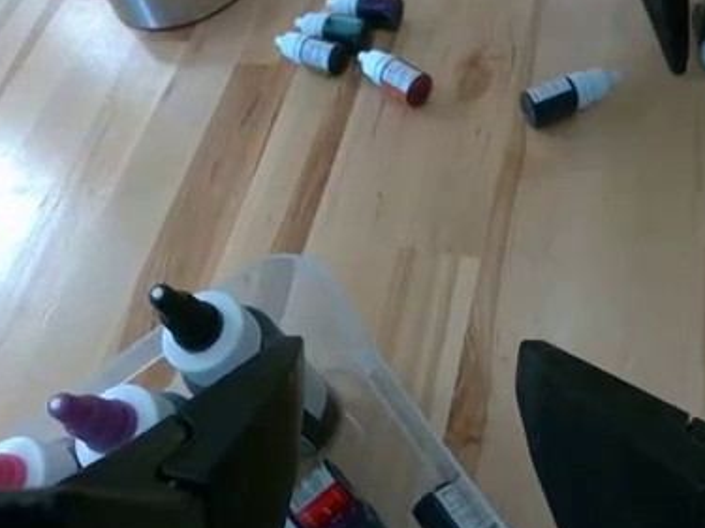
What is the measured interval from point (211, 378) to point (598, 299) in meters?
0.169

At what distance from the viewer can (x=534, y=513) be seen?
0.227 metres

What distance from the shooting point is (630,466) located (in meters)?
0.070

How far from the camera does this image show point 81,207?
36.0 centimetres

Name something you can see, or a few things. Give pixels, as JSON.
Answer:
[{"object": "clear tub", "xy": [322, 288]}]

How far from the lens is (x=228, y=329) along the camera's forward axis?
0.179 m

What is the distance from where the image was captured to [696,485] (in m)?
0.059

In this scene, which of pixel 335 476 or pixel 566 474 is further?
pixel 335 476

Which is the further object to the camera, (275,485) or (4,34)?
(4,34)

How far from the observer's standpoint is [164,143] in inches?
14.53

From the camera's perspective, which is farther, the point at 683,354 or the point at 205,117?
the point at 205,117

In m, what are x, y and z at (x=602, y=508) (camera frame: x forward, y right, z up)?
(0.077, 0.032, -0.031)

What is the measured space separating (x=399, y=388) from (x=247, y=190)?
14.2cm

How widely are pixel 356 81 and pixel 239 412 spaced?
1.007 ft

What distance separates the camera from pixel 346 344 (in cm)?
27.9

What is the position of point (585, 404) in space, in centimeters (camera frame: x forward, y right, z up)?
(8.0, 3.1, -1.9)

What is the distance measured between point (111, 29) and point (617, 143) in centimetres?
35.3

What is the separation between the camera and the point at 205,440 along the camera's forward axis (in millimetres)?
67
